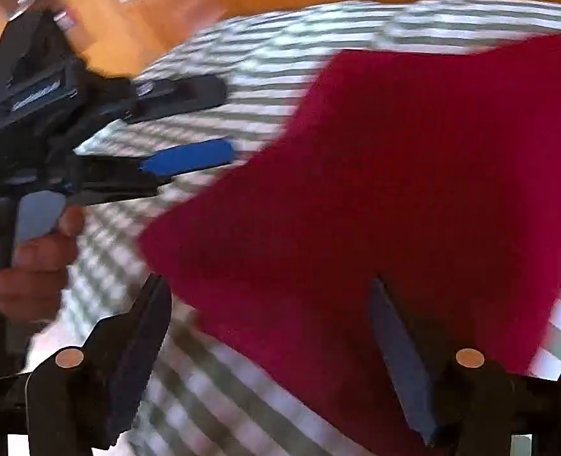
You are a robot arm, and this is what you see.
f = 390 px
For the point at x=109, y=330 versus the point at x=489, y=225, closer to the camera is the point at x=109, y=330.
In this image, the depth of the point at x=531, y=327 is roughly 169 mm.
Depth comparison of the point at x=512, y=11 and the point at x=58, y=392: the farther is the point at x=512, y=11.
The camera sees the point at x=411, y=400 at a depth of 82 mm.
The depth at the point at x=496, y=292 is 187 mm.
The real-world distance between the point at x=512, y=11 and the point at x=489, y=225 is approximately 298 mm.
